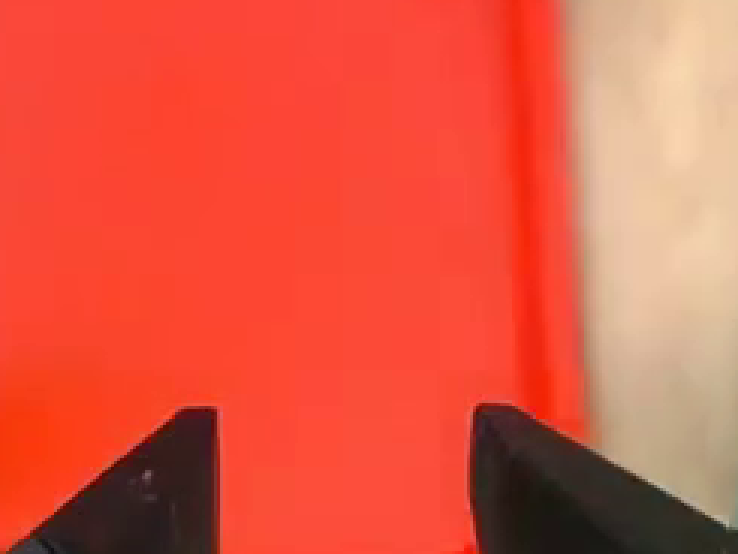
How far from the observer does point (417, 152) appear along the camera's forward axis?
0.351 m

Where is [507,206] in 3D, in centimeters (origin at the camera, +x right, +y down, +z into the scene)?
(4.6, -2.4, 34.0)

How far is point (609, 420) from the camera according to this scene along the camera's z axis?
324 millimetres

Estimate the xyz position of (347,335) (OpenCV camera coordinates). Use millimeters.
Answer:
(-8, 21, 349)

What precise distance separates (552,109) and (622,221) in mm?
44

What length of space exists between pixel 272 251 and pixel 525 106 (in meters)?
0.103

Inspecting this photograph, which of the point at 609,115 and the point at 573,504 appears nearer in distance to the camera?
the point at 573,504

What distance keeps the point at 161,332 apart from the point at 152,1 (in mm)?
135

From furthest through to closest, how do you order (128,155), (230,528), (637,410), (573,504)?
(128,155) > (230,528) > (637,410) > (573,504)

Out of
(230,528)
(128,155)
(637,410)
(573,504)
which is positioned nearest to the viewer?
(573,504)

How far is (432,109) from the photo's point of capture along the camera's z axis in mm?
352

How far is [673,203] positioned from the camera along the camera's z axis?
32.8 cm

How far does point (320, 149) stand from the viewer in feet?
1.185

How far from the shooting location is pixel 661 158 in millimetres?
330

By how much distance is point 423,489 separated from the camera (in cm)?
33.4

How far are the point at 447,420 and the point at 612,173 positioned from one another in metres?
0.099

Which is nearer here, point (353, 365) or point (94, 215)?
point (353, 365)

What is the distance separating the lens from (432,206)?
34.7 cm

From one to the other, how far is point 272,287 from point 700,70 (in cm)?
16.1

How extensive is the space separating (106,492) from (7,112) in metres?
0.357

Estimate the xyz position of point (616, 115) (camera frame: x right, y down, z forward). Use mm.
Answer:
(81, -53, 336)

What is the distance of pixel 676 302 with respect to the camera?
0.323 meters
